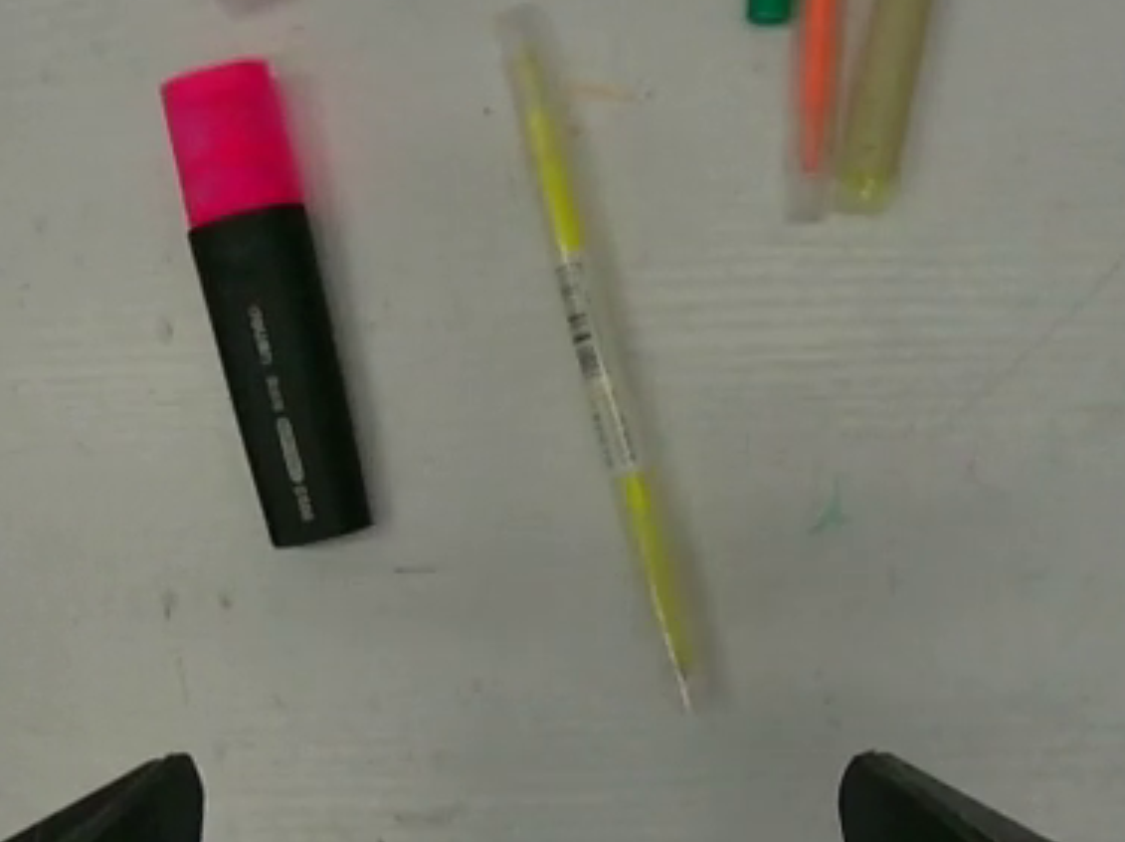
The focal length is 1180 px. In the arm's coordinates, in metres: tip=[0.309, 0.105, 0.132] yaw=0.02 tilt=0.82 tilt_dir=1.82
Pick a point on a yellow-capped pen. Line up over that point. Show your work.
Yellow-capped pen: at (523, 43)
Where the gripper would land: (646, 629)
Gap right in the image: about -0.026 m
Gap up in the image: about 0.126 m
Image right, in the arm's axes = (cos(yaw), sin(yaw)) = (cos(0.02), sin(0.02)) = (1.000, 0.020)
Image up, in the arm's axes = (-sin(yaw), cos(yaw)) = (-0.020, 1.000)
Move = gap right * image right + gap up * image up = -0.026 * (1.000, 0.020) + 0.126 * (-0.020, 1.000) = (-0.029, 0.125) m
Goal = tip + move = (0.309, 0.105) + (-0.029, 0.125) = (0.280, 0.230) m
Distance to move = sqrt((-0.029)^2 + 0.125^2) = 0.128 m
Already lined up (within 0.02 m)? 0.128 >= 0.02, so no
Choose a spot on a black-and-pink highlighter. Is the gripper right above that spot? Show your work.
Black-and-pink highlighter: at (252, 243)
Where the gripper would land: (646, 629)
Gap right in the image: about -0.082 m
Gap up in the image: about 0.083 m
Image right, in the arm's axes = (cos(yaw), sin(yaw)) = (cos(0.02), sin(0.02)) = (1.000, 0.020)
Image up, in the arm's axes = (-sin(yaw), cos(yaw)) = (-0.020, 1.000)
Move = gap right * image right + gap up * image up = -0.082 * (1.000, 0.020) + 0.083 * (-0.020, 1.000) = (-0.084, 0.081) m
Goal = tip + move = (0.309, 0.105) + (-0.084, 0.081) = (0.225, 0.186) m
Distance to move = sqrt((-0.084)^2 + 0.081^2) = 0.117 m
Lined up (within 0.02 m)? 0.117 >= 0.02, so no
